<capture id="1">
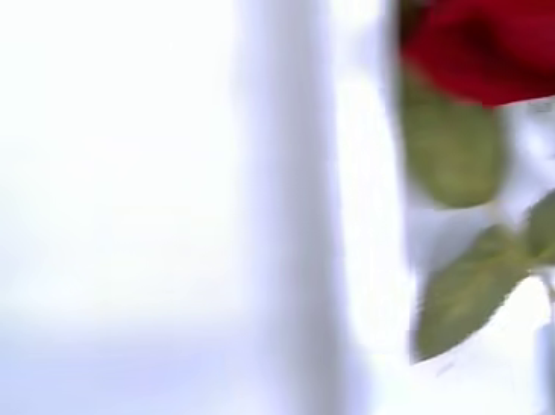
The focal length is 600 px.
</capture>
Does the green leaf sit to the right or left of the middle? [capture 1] right
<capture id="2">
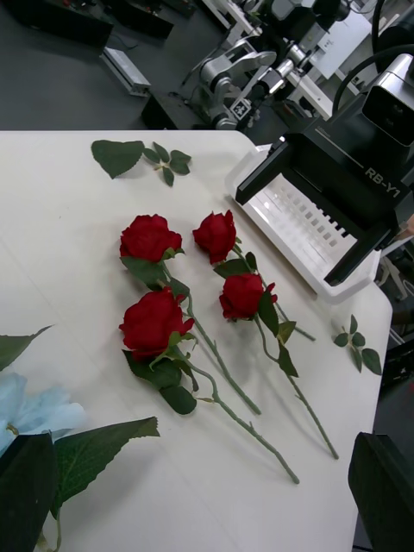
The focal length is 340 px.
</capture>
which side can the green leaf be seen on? left
